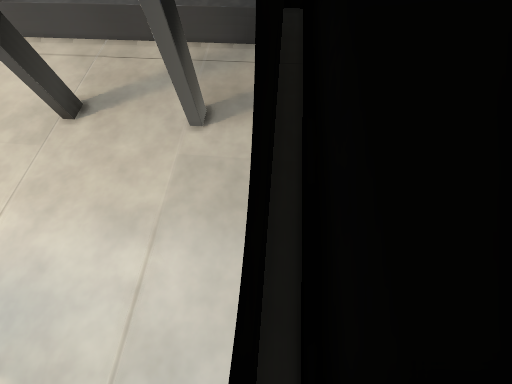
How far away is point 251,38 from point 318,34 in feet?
2.080

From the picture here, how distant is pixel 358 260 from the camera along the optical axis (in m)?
0.297

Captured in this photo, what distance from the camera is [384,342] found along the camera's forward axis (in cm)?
22.1

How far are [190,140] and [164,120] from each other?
17.7 centimetres

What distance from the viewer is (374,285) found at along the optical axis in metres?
0.249

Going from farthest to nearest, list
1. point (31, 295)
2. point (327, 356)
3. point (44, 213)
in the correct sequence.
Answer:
point (44, 213), point (31, 295), point (327, 356)

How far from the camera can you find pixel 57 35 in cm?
133.8

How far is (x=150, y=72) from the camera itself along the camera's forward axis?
1.201m

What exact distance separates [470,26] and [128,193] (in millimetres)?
983

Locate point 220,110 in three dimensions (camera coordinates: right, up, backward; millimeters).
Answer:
(-164, 377, -1072)

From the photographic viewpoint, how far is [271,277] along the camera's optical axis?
2.453ft

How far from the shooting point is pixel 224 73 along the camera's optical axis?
118.3 centimetres

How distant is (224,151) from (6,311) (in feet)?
2.884

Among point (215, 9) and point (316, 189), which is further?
point (215, 9)

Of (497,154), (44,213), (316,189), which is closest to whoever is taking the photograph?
(497,154)

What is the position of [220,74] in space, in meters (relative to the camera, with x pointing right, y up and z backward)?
(-0.181, 0.598, -1.180)

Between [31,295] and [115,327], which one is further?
[31,295]

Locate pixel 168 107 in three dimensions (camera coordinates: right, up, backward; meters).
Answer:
(-0.411, 0.397, -1.089)

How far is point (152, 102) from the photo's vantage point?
110.6 cm

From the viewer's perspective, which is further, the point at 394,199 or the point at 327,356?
the point at 327,356

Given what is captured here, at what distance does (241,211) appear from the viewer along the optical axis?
0.850 metres

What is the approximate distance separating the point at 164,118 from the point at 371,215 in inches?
40.55

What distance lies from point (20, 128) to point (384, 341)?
4.982ft
